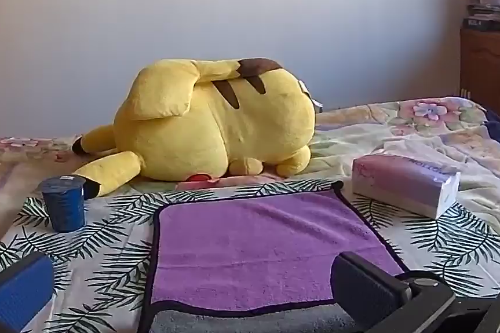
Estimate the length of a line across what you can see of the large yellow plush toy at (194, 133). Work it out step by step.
Physical size ≈ 20.9 cm
Edge pixels: (187, 60), (198, 174)
Size in the image = sqrt((198 - 187)^2 + (174 - 60)^2) = 115 px
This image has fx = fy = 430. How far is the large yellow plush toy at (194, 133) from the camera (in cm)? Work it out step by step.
Depth = focal length * physical size / size in the image = 430 * 20.9 / 115 = 78.1 cm
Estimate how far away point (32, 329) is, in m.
0.370
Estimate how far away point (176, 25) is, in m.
1.685
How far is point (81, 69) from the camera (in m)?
1.726
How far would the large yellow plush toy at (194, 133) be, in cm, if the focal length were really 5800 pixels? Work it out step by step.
Depth = focal length * physical size / size in the image = 5800 * 20.9 / 115 = 1054.1 cm
